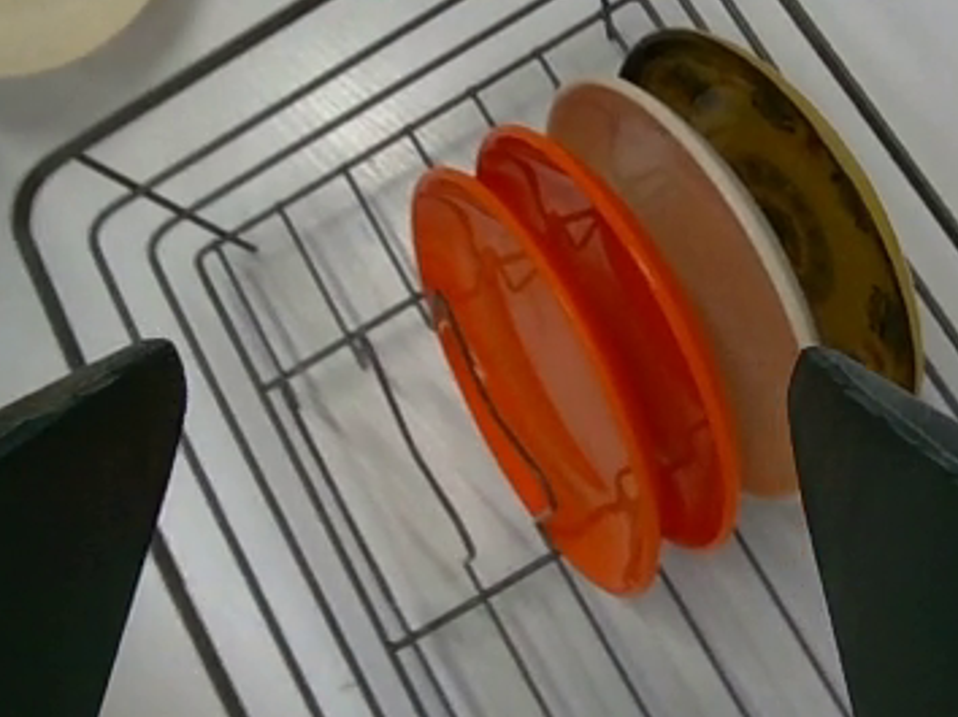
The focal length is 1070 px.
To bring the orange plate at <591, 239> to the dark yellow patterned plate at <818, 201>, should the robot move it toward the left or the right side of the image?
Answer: right
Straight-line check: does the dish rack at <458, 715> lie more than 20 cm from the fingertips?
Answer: yep
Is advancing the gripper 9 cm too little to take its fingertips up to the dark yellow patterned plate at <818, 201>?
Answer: yep
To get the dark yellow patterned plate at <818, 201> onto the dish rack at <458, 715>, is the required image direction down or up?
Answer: down
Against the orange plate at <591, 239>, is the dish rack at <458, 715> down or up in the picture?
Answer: down
